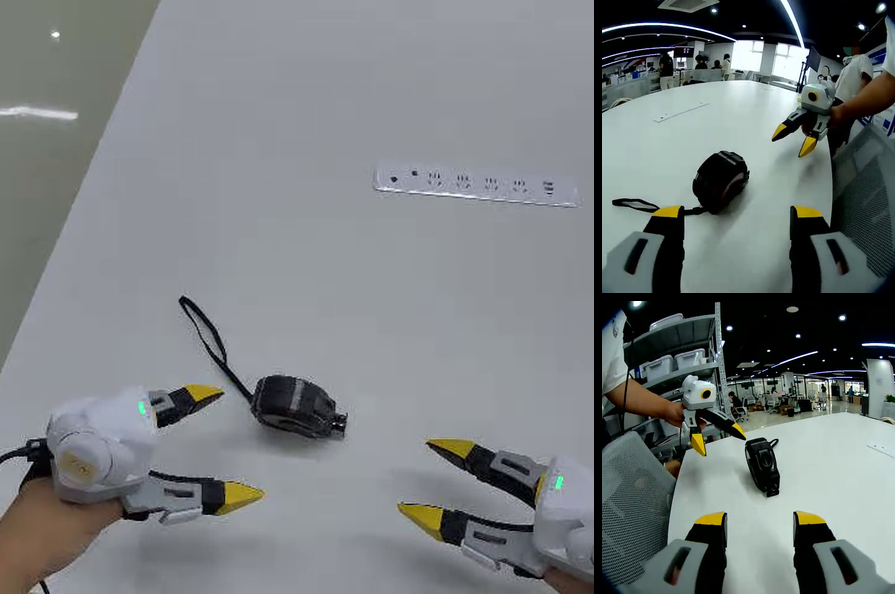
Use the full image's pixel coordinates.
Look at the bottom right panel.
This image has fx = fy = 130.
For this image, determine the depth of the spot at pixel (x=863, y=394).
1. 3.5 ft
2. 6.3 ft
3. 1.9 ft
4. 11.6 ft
4. 11.6 ft

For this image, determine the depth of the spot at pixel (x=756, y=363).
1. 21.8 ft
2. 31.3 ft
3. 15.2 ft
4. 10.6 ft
3. 15.2 ft

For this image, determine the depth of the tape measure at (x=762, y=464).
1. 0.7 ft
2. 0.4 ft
1. 0.7 ft

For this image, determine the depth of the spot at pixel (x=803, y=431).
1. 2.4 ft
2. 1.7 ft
2. 1.7 ft

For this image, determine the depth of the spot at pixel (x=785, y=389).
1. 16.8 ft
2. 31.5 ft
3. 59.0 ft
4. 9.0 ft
1. 16.8 ft

